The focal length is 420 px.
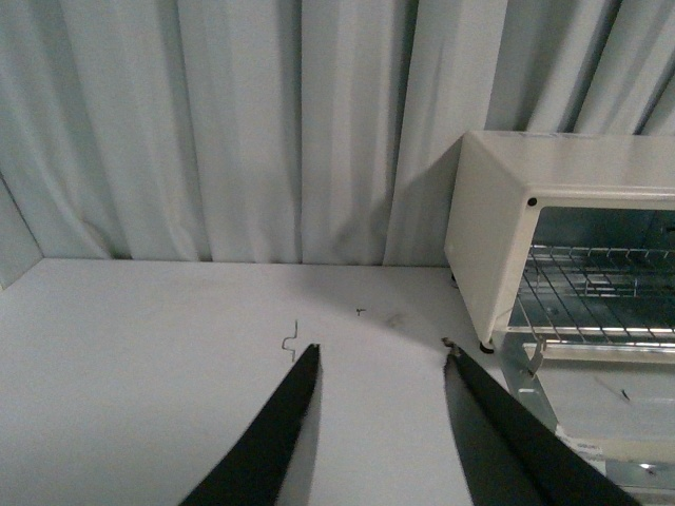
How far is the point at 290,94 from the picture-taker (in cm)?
47.5

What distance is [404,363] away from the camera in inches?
17.76

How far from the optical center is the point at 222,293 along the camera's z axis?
1.802 feet

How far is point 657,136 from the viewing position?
490 mm

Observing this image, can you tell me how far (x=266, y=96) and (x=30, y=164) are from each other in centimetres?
30.8

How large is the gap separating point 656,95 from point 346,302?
1.438 ft

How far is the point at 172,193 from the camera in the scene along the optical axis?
0.540 metres

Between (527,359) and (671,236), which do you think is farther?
(671,236)

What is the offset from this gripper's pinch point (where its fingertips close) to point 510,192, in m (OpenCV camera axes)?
(0.144, -0.080, 0.268)

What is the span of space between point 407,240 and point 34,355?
0.461 metres

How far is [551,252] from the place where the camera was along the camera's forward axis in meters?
0.541

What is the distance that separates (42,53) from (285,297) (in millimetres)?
382

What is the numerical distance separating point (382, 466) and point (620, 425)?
22.4cm

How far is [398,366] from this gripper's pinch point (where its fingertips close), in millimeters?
362

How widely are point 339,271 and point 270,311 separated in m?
0.124

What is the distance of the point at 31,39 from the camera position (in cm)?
44.1

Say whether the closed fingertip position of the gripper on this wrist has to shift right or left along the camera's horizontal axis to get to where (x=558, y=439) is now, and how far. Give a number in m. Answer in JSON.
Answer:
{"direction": "right", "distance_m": 0.028}

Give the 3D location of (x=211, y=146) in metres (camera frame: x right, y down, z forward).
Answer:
(-0.150, -0.135, 0.500)

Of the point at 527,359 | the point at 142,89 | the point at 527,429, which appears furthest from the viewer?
the point at 142,89

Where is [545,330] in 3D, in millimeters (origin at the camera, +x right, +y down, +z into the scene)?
(210, 72, 422)

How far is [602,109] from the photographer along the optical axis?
0.479 metres

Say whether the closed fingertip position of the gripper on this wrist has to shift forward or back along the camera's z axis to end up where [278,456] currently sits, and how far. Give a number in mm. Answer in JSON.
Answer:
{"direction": "back", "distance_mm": 36}

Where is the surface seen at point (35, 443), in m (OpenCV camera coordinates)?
(-0.263, 0.160, 0.363)

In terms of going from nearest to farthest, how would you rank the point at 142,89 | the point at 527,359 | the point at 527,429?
the point at 527,429
the point at 527,359
the point at 142,89

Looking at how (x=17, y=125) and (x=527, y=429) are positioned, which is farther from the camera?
(x=17, y=125)

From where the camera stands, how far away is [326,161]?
51.4 cm
